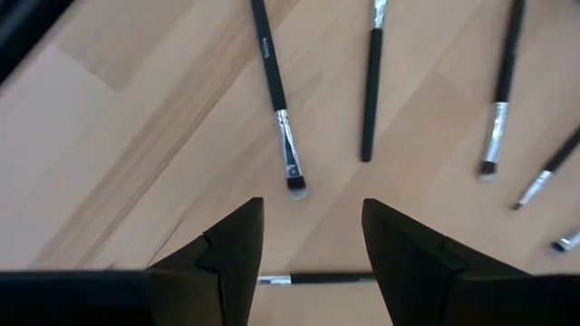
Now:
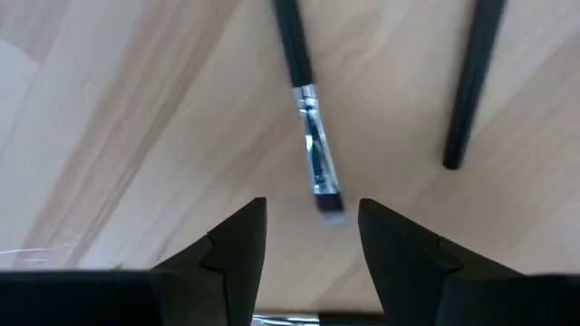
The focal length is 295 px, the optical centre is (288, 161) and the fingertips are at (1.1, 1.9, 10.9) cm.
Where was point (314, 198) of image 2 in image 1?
[286, 181]
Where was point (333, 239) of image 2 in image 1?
[300, 211]
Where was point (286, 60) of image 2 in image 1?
[270, 96]
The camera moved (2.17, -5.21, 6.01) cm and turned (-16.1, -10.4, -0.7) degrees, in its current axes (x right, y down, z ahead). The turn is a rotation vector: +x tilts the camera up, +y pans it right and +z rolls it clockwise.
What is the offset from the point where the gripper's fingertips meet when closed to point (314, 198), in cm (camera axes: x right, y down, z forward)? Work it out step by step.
Same point in image 1: (286, 181)
Lens distortion: small
Without the rotation = (286, 181) rotated by (16.1, 10.4, 0.7) degrees = (341, 97)
Disparity in y = 97 - 198 = -101 px
Pixels from centre = 97 - 161 = -64 px
Depth = (focal length * move down - pixels from centre * move ahead) / disparity = (295 * (-5.21) - (-64) * 6.01) / (-101) = (-1536.95 - (-384.64)) / (-101) = -1152.31 / (-101) = 11.4 cm
Right of the camera = (x - centre x) * depth / focal length = (314 - 288) * 11.4 / 295 = 1.0 cm
Down from the camera = (y - centre y) * depth / focal length = (198 - 161) * 11.4 / 295 = 1.4 cm
Offset = (right, down, depth) - fingertips = (1.0, 1.4, 11.4) - (1.1, 1.9, 10.9) = (-0.1, -0.5, 0.5) cm
Between the fingers? maybe
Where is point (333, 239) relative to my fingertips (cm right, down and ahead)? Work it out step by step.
Same point in image 1: (300, 211)
Lens distortion: small
Without the rotation = (300, 211) rotated by (16.1, 10.4, 0.7) degrees = (355, 128)
Disparity in y = 128 - 239 = -111 px
Pixels from centre = 128 - 161 = -33 px
Depth = (focal length * move down - pixels from centre * move ahead) / disparity = (295 * (-5.21) - (-33) * 6.01) / (-111) = (-1536.95 - (-198.33)) / (-111) = -1338.62 / (-111) = 12.1 cm
Right of the camera = (x - centre x) * depth / focal length = (333 - 288) * 12.1 / 295 = 1.8 cm
Down from the camera = (y - centre y) * depth / focal length = (239 - 161) * 12.1 / 295 = 3.2 cm
Offset = (right, down, depth) - fingertips = (1.8, 3.2, 12.1) - (1.1, 1.9, 10.9) = (0.7, 1.3, 1.2) cm
Between the fingers? maybe
